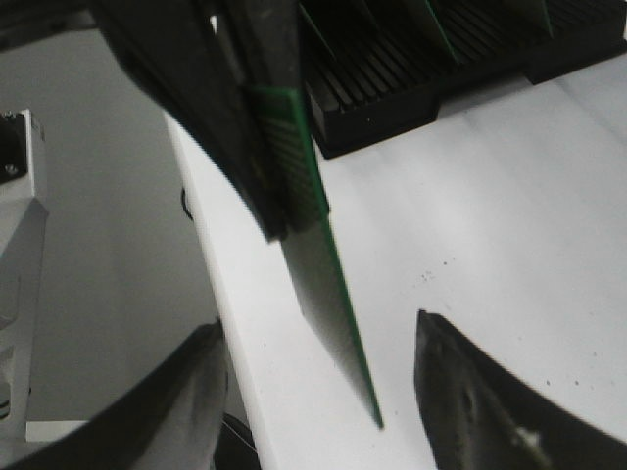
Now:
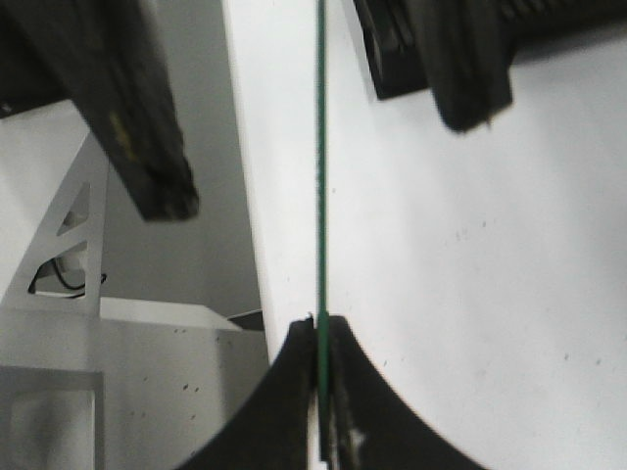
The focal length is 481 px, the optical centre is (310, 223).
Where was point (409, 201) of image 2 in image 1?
[373, 244]
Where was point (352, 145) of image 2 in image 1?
hidden
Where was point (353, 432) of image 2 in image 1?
on the gripper
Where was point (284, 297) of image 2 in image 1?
[266, 357]
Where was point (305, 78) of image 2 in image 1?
hidden
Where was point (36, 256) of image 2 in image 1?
out of view
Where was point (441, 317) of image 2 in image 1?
hidden
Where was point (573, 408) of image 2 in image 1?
hidden
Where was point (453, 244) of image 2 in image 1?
[423, 278]
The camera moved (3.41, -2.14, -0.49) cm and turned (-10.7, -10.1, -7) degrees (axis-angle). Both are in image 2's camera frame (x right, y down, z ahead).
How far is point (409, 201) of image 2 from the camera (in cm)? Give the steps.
Same point in image 1: (373, 244)
Lens distortion: small
With the camera's turn undone = (373, 244) rotated by (10.7, 10.1, 7) degrees = (466, 166)
Disparity in x = 466 − 409 = 57 px
Pixels from centre = 466 − 310 = 156 px
Depth = (focal length × move right − pixels from centre × move ahead) ÷ disparity = (481 × 3.41 − 156 × (-0.49)) ÷ 57 = (1640.21 − (-76.44)) ÷ 57 = 1716.65 ÷ 57 = 30.1 cm
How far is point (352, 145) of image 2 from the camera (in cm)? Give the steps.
Same point in image 1: hidden, so can't triangulate
Depth ≈ 33.1 cm
